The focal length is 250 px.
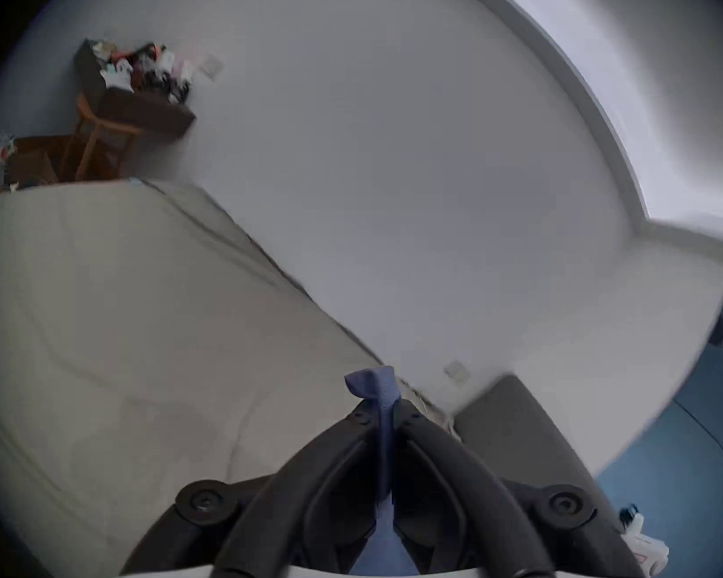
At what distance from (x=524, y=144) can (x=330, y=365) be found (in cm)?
142.8

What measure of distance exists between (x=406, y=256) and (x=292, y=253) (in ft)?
1.79

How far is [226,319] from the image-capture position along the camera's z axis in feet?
2.29

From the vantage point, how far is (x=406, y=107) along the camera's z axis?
3.137 ft

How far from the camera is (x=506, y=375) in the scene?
1.31 metres

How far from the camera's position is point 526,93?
876 mm

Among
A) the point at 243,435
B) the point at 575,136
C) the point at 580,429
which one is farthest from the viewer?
the point at 575,136

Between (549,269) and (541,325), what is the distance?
355mm

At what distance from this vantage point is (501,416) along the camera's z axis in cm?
111.3

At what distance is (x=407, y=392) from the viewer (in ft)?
4.39

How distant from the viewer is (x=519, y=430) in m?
0.96

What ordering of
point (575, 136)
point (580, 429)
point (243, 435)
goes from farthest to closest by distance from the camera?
point (575, 136)
point (580, 429)
point (243, 435)

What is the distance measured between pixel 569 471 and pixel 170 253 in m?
1.68

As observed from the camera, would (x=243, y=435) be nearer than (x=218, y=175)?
Yes

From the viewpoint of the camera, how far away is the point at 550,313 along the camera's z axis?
48.20 inches

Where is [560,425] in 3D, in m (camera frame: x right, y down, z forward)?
(0.947, 0.667, 0.834)

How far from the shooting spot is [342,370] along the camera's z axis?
102.7cm

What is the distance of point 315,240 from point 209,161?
0.72 m

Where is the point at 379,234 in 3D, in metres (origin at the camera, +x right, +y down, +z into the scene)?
(0.079, -0.254, 1.138)

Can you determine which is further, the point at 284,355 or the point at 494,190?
the point at 494,190

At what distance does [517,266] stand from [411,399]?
94.6 centimetres

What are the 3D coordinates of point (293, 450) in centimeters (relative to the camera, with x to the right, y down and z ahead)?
(-17.7, 39.9, 52.9)

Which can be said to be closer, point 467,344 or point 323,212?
point 323,212
